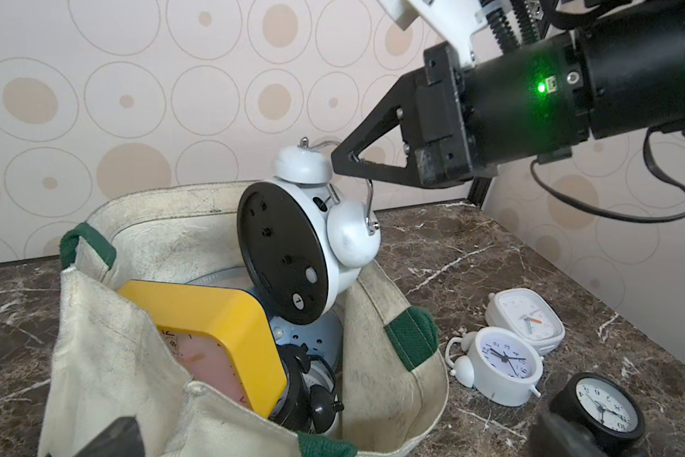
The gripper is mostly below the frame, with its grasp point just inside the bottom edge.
gripper pushed 20 inches where it points... still short of the alarm clock at (294,255)?
=> no
how far is the alarm clock at (294,255) off the gripper centerline, left or right, in inches? Tell me briefly.
=> Should be 1.2 inches left.
